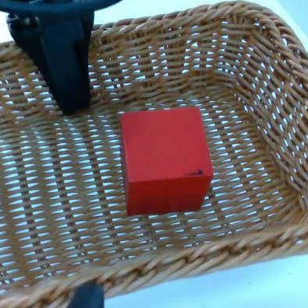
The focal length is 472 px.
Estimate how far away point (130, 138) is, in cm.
30.6
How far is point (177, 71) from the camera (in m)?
0.382
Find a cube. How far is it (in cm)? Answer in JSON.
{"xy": [166, 157], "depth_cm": 30.1}
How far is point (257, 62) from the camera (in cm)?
36.9
